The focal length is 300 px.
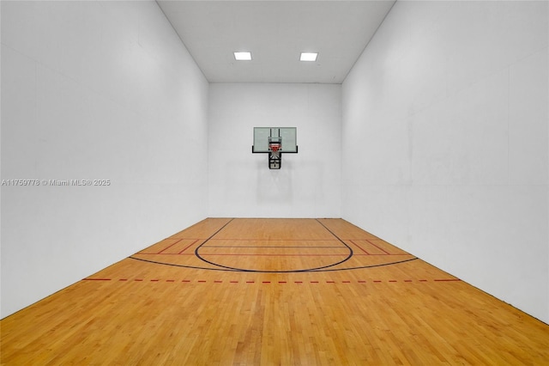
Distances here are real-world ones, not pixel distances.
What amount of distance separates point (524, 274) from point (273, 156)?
6384mm

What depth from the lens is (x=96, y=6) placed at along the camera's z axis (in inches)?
124

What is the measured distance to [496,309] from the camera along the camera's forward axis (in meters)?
2.20

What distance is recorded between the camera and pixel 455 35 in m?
3.07

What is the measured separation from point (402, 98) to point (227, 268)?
3.37 m

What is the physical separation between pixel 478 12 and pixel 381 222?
10.8 ft

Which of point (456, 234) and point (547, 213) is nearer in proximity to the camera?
point (547, 213)

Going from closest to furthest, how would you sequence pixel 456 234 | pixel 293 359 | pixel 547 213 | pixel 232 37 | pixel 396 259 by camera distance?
pixel 293 359, pixel 547 213, pixel 456 234, pixel 396 259, pixel 232 37

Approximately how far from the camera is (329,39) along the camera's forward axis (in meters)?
5.93

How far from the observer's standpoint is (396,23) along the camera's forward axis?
182 inches

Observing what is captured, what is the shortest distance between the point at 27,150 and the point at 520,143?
375 centimetres

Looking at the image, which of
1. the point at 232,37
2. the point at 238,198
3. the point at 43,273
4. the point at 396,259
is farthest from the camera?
the point at 238,198

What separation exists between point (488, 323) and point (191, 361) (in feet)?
6.21

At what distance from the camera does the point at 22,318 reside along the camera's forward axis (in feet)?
6.64

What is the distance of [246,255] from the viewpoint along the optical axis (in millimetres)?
3859

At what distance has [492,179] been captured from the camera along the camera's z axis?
8.35ft

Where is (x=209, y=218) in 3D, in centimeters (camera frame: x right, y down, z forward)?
(-175, 96, 809)

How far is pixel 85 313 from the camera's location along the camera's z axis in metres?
2.12

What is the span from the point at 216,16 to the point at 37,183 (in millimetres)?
4095

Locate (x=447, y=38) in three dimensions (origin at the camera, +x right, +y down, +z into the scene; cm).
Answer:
(185, -155, 321)

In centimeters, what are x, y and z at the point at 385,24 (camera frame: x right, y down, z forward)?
(189, -270, 511)

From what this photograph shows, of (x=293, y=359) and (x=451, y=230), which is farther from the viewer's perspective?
(x=451, y=230)
